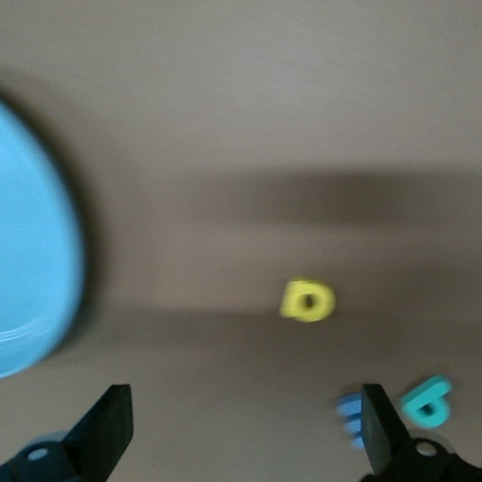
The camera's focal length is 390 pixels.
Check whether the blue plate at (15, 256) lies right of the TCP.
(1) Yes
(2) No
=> 2
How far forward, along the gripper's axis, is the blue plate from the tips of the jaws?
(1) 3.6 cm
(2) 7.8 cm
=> 2
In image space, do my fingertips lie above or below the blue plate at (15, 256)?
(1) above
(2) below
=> 2
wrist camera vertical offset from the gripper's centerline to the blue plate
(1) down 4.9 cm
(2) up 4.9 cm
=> 2
